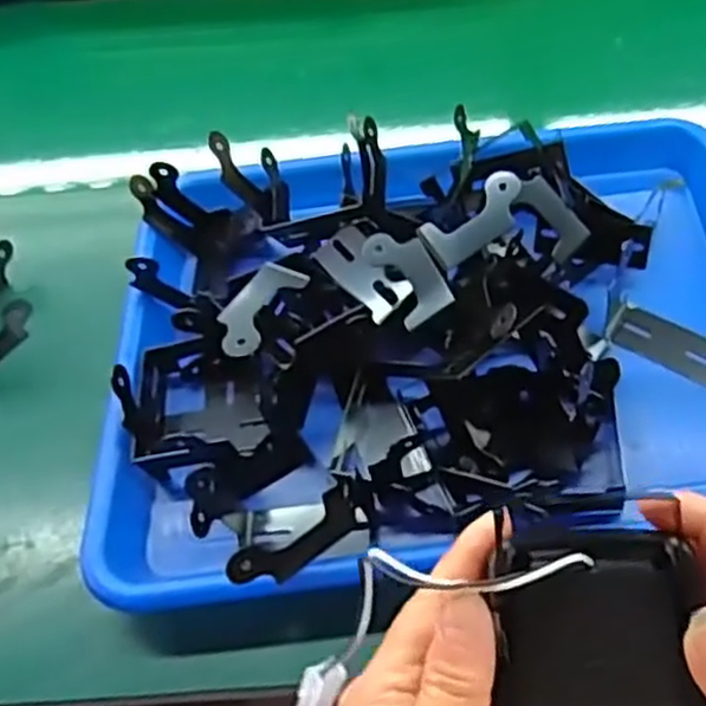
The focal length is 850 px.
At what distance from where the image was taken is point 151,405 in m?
0.428

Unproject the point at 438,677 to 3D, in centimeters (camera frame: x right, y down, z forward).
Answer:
(2.7, 9.8, 27.0)

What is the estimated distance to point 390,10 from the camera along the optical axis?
60.9cm

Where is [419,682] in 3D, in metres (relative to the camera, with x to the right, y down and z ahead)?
(0.022, 0.103, 0.277)

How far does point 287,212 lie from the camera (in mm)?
465

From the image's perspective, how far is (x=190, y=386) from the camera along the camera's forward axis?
0.451 metres

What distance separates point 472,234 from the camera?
0.380 metres

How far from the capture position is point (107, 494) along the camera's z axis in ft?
1.316

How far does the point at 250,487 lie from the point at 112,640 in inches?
3.52

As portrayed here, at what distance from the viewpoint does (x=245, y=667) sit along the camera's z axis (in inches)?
16.72

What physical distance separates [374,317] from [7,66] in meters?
0.420

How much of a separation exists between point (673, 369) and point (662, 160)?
0.139 metres

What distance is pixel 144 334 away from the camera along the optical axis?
1.483 feet

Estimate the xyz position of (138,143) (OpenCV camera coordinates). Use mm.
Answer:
(-144, -145, 589)

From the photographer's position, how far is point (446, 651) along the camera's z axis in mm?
276

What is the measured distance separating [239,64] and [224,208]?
0.564ft
